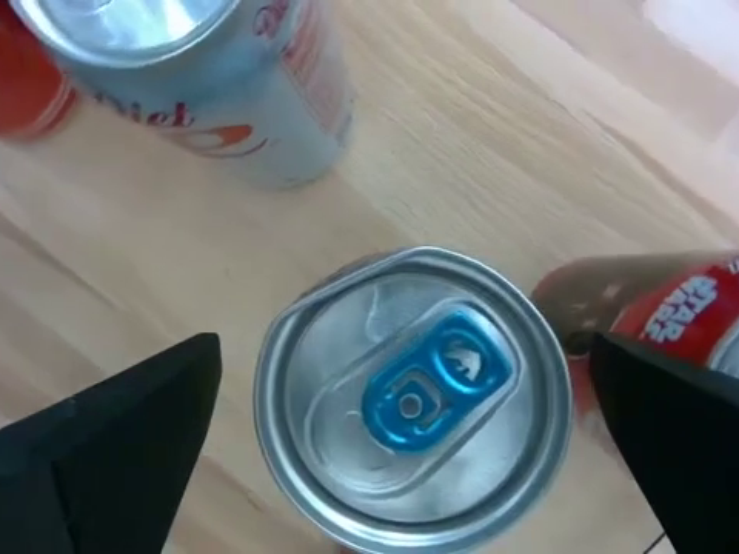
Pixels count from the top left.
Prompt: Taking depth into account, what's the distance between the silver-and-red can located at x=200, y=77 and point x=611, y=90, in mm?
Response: Straight line: 333 mm.

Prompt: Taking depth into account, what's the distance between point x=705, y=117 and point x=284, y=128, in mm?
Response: Straight line: 337 mm.

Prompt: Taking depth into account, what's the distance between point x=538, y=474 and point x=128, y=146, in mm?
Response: Straight line: 211 mm.

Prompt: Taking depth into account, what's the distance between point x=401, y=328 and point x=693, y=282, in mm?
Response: Straight line: 62 mm.

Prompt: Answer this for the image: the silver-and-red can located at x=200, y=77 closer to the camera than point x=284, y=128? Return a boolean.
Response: true

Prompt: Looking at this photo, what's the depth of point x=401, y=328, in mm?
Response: 112 mm.

